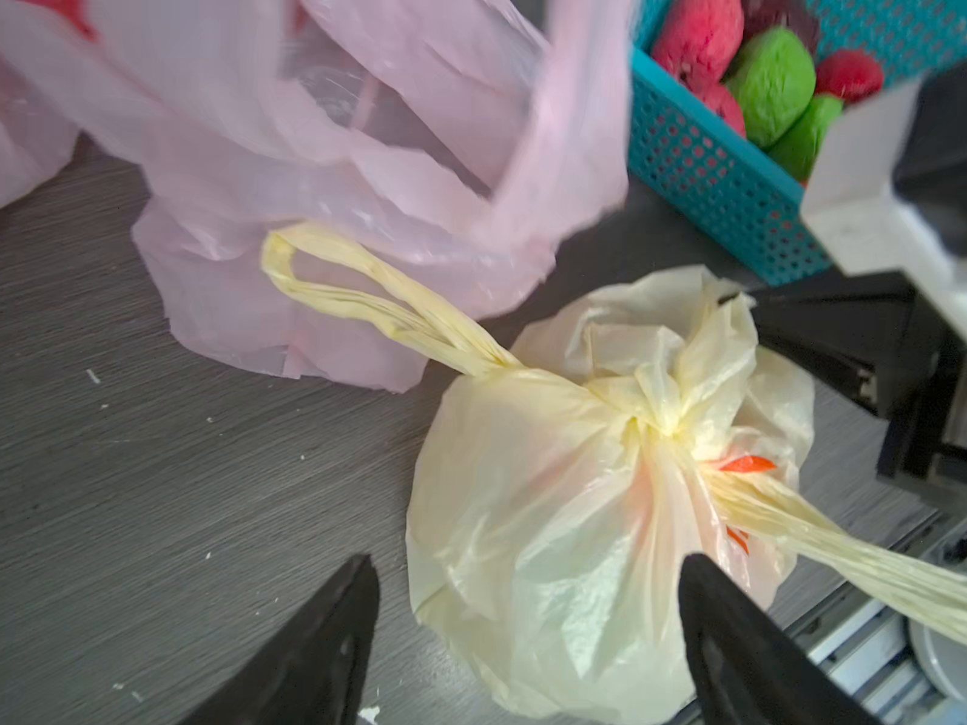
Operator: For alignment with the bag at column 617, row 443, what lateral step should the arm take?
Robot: 1.5 inches to the right
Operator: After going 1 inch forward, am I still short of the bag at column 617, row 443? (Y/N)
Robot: Y
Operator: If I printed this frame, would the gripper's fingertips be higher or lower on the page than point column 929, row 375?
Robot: lower
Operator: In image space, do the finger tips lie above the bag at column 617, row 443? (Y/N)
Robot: N
